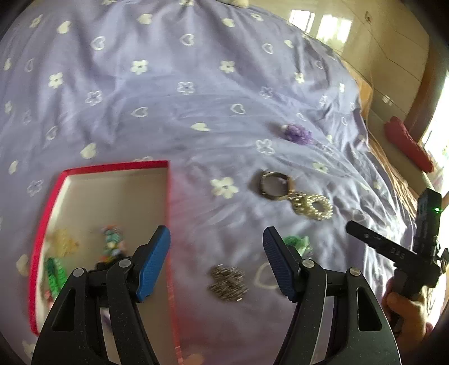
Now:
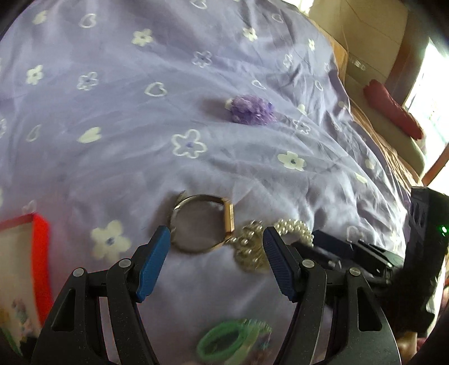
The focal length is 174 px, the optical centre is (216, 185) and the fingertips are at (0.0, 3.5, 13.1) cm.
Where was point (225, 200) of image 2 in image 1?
[289, 176]
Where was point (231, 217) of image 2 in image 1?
[292, 185]
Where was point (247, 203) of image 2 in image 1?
[297, 182]
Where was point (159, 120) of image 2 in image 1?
[245, 129]
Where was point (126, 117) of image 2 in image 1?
[222, 122]
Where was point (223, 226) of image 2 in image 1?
[287, 189]
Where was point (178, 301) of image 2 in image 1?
[265, 222]
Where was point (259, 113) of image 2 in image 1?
[303, 137]
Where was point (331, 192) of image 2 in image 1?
[342, 189]
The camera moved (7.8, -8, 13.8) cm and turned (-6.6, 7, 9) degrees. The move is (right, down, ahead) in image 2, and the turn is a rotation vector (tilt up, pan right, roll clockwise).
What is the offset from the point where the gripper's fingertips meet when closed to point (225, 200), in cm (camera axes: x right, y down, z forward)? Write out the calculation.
Match in image 1: (289, 176)
Lens distortion: small
With the camera's turn undone = (289, 176) rotated by (6.6, -7, -9) degrees = (262, 147)
Parallax in y = 147 - 200 = -53 px
Pixels from centre = 147 - 185 = -38 px
Depth = (focal length × move down - pixels from centre × move ahead) / parallax = (174 × (-8) - (-38) × 13.8) / (-53) = (-1392 - (-524.4)) / (-53) = -867.6 / (-53) = 16.4 cm
Right of the camera = (x - centre x) × depth / focal length = (225 - 216) × 16.4 / 174 = 0.8 cm
Down from the camera = (y - centre y) × depth / focal length = (200 - 185) × 16.4 / 174 = 1.4 cm
From the fingertips = (right, down, depth) - fingertips = (0.8, 1.4, 16.4) - (0.0, 3.5, 13.1) = (0.8, -2.1, 3.3) cm
Between the fingers? no
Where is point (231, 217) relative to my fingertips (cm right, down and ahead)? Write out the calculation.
Match in image 1: (292, 185)
Lens distortion: small
With the camera's turn undone = (292, 185) rotated by (6.6, -7, -9) degrees = (266, 155)
Parallax in y = 155 - 217 = -62 px
Pixels from centre = 155 - 185 = -30 px
Depth = (focal length × move down - pixels from centre × move ahead) / parallax = (174 × (-8) - (-30) × 13.8) / (-62) = (-1392 - (-414)) / (-62) = -978 / (-62) = 15.8 cm
Right of the camera = (x - centre x) × depth / focal length = (231 - 216) × 15.8 / 174 = 1.4 cm
Down from the camera = (y - centre y) × depth / focal length = (217 - 185) × 15.8 / 174 = 2.9 cm
From the fingertips = (right, down, depth) - fingertips = (1.4, 2.9, 15.8) - (0.0, 3.5, 13.1) = (1.4, -0.6, 2.7) cm
Between the fingers? no
